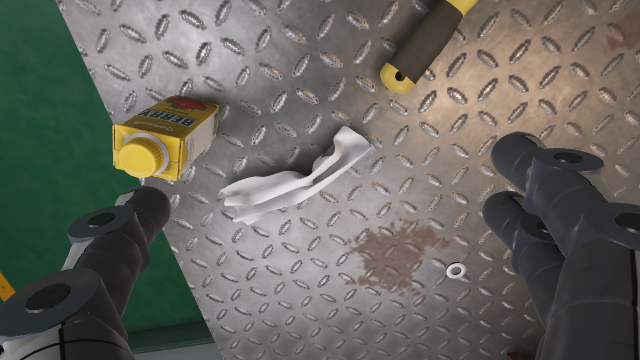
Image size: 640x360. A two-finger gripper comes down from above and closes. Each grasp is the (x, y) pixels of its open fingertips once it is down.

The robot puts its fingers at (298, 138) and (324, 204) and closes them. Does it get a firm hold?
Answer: Yes

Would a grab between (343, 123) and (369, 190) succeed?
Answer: No

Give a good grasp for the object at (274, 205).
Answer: [[285, 158], [311, 201]]

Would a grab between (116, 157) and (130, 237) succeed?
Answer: No

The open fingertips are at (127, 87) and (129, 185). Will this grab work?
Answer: Yes

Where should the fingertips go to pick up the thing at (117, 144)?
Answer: [[102, 135], [209, 164]]

